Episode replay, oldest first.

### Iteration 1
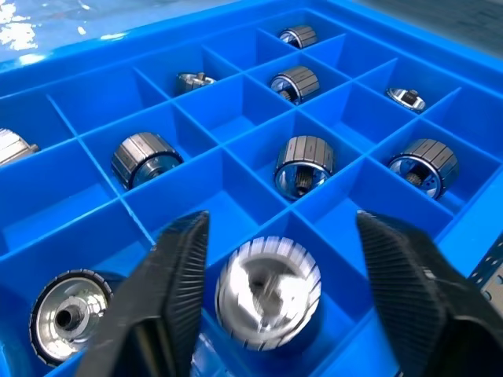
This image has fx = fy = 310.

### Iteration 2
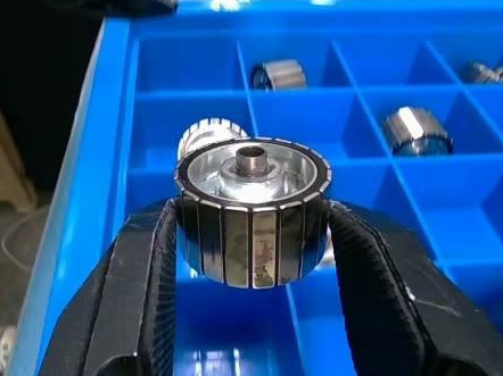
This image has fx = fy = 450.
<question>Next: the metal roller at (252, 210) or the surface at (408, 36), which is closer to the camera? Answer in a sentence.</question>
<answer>The metal roller at (252, 210) is closest.</answer>
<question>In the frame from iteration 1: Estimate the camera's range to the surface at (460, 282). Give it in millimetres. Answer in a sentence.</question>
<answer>It's about 63 mm away.</answer>
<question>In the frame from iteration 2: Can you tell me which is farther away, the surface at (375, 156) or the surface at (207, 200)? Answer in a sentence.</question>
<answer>The surface at (375, 156) is the more distant one.</answer>
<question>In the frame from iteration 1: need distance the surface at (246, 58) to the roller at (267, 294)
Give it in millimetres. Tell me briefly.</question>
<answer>Close to 211 mm.</answer>
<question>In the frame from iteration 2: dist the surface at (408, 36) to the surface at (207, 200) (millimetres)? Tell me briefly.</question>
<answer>About 214 mm apart.</answer>
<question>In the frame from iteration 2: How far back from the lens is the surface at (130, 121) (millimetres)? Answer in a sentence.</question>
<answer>It's roughly 189 mm from the lens.</answer>
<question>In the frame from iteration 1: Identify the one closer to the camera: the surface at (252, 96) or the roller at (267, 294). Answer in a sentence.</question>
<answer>The roller at (267, 294) is closer to the camera.</answer>
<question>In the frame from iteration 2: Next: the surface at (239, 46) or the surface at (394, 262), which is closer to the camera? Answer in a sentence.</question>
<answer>The surface at (394, 262) is the nearer one.</answer>
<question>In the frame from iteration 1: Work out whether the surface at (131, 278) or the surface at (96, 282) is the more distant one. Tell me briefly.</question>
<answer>Looks like the surface at (96, 282).</answer>
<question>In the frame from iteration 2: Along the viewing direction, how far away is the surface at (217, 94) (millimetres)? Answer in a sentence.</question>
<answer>The camera is 218 mm from the surface at (217, 94).</answer>
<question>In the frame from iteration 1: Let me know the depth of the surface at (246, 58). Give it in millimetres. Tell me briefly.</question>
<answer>Around 255 mm.</answer>
